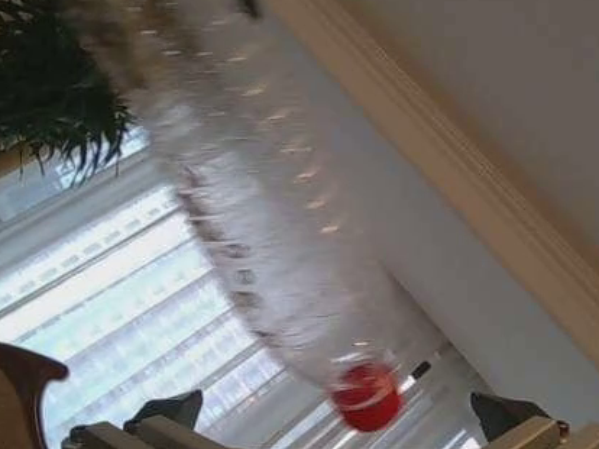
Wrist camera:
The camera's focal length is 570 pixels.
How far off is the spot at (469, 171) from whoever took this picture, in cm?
Maybe 191.9 centimeters.

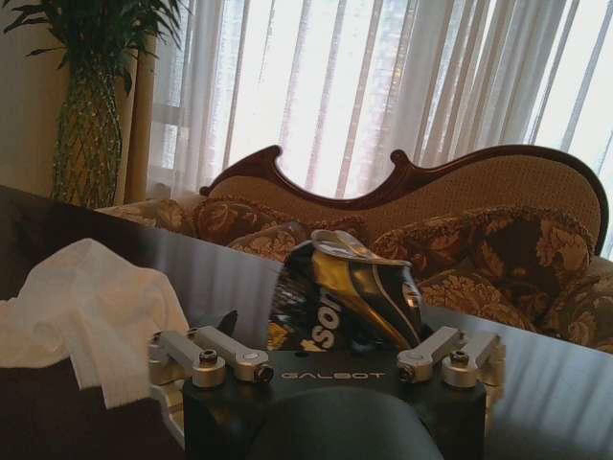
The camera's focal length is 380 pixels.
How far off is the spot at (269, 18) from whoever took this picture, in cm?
Maybe 217.6 centimeters.

